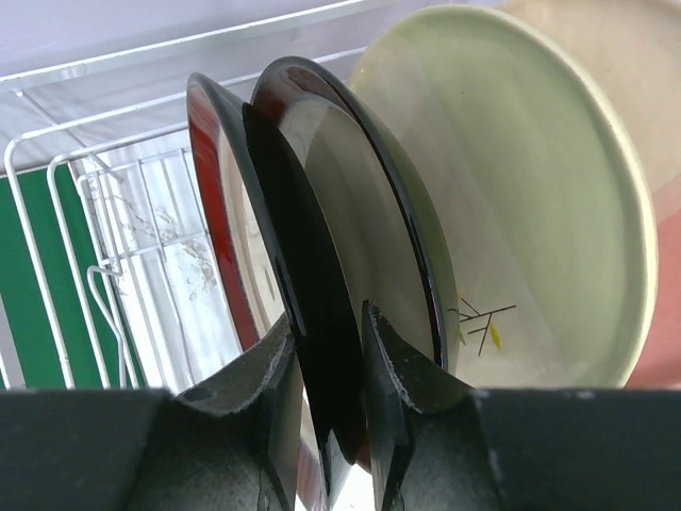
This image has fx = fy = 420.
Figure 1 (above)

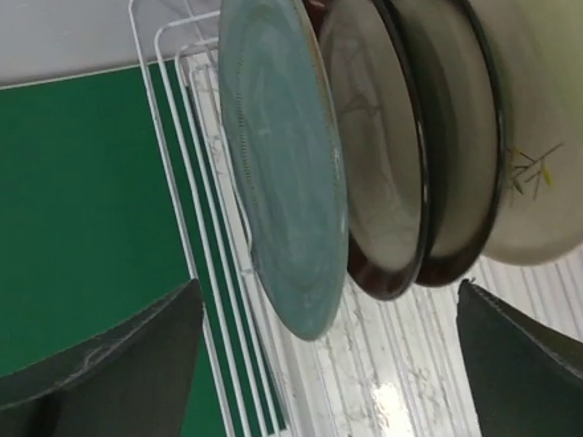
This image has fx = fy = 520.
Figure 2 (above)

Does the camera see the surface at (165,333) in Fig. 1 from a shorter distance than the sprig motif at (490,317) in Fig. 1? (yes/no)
no
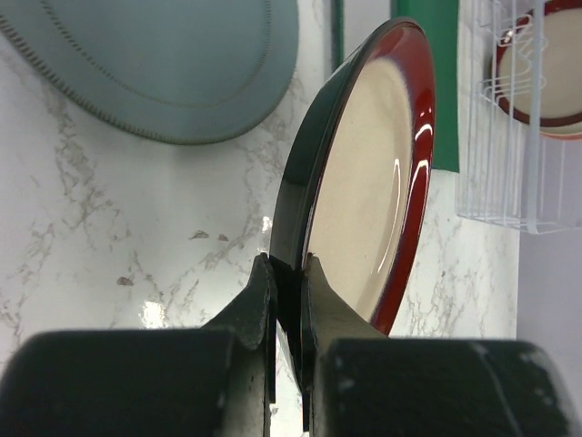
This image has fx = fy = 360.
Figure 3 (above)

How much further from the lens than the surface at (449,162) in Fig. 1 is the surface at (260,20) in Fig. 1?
Approximately 3.1cm.
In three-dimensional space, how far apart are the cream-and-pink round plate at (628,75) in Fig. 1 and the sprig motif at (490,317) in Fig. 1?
The distance is about 11.7cm.
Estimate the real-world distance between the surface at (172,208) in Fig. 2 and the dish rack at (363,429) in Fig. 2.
They're about 22.9cm apart.
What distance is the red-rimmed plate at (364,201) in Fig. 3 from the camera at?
Around 21.6cm.
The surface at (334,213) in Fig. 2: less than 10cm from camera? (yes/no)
no
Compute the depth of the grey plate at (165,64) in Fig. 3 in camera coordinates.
Somewhere near 25.2cm.
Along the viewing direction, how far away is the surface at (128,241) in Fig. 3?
24.0cm.
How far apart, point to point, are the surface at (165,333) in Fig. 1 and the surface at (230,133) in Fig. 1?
It's about 21.8cm.
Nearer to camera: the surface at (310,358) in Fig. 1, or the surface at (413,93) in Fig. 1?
It's the surface at (310,358) in Fig. 1.
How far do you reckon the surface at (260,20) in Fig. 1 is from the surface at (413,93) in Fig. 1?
About 9.7cm, straight-line.
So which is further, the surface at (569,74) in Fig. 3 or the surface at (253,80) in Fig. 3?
The surface at (569,74) in Fig. 3 is farther.
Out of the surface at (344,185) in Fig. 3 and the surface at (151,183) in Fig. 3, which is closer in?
The surface at (344,185) in Fig. 3, by the look of it.
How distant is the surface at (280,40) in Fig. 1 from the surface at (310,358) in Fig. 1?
Approximately 20.4cm.
